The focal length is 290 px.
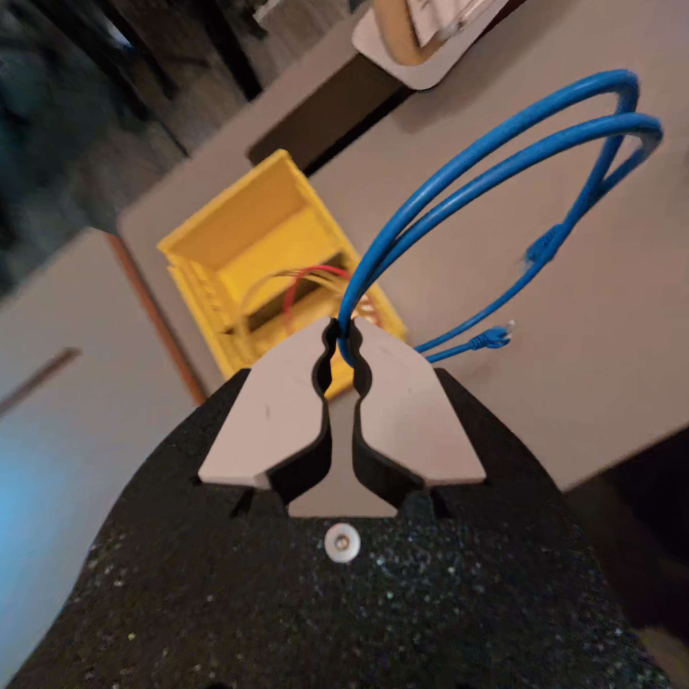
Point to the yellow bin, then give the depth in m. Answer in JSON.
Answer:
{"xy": [238, 231], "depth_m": 0.436}

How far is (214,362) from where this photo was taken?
0.482 meters

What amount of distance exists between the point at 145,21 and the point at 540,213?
2208 millimetres

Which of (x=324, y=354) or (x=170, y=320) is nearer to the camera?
(x=324, y=354)

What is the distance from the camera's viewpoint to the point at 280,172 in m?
0.386

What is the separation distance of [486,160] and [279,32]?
1555 millimetres

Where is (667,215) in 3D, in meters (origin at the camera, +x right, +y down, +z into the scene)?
(0.408, -0.163, 0.365)

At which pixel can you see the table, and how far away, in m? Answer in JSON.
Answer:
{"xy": [559, 298], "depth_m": 0.386}

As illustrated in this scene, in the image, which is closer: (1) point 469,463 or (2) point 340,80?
(1) point 469,463

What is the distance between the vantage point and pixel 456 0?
0.312 meters

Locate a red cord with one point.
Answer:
[289, 304]

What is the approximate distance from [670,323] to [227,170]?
67.9cm

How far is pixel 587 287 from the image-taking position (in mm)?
380

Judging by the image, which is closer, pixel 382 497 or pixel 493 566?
pixel 493 566

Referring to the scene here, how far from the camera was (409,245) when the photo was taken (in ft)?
0.355

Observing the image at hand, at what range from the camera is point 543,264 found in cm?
19.0

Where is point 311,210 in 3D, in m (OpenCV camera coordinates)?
(-0.053, -0.212, 0.458)

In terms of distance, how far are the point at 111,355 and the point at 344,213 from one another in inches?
18.04

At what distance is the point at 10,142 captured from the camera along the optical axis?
63.80 inches

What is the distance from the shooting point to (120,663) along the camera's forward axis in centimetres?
3.7
